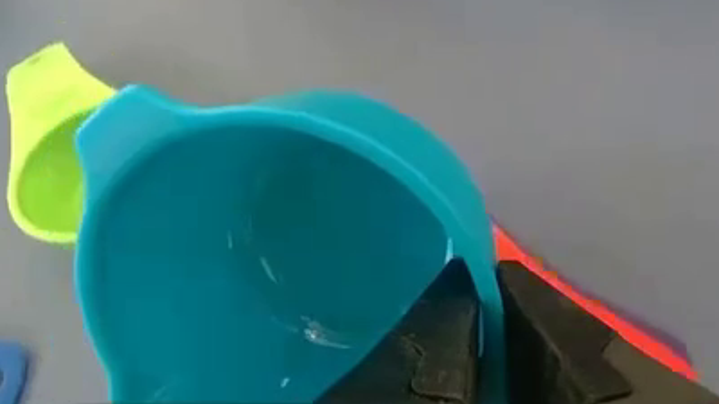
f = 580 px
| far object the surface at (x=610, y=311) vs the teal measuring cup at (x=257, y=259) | the surface at (x=610, y=311) |
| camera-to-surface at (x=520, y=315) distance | 8 cm |
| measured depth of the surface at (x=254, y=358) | 14 cm |
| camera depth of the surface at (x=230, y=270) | 14 cm |
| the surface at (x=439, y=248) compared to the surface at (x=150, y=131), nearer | the surface at (x=150, y=131) |
